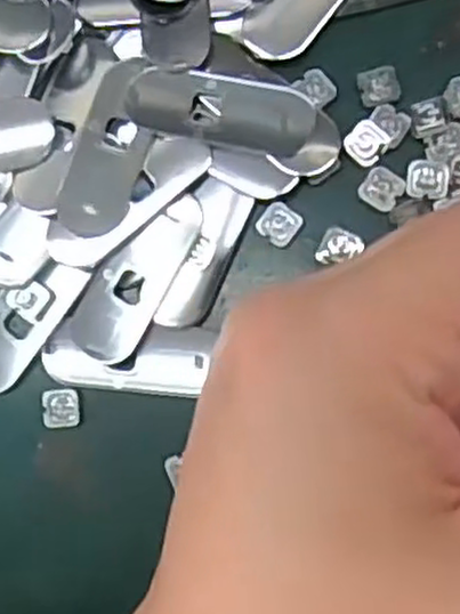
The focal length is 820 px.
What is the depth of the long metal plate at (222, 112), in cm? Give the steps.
Endpoints: (127, 89), (314, 128)
Physical size ≈ 5.0 cm
Size in the image = √((314 - 127)² + (128 - 89)²) = 191 px
Distance from the camera = focal length · physical size / size in the image = 820 · 5.0 / 191 = 21.5 cm
